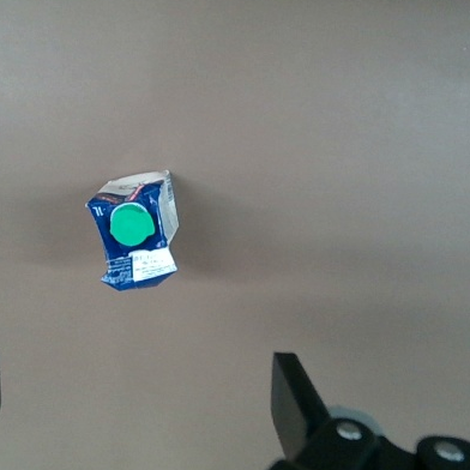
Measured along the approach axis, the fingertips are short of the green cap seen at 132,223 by 21 cm.
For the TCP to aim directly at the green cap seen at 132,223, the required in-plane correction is 2 cm to the left and 1 cm up.
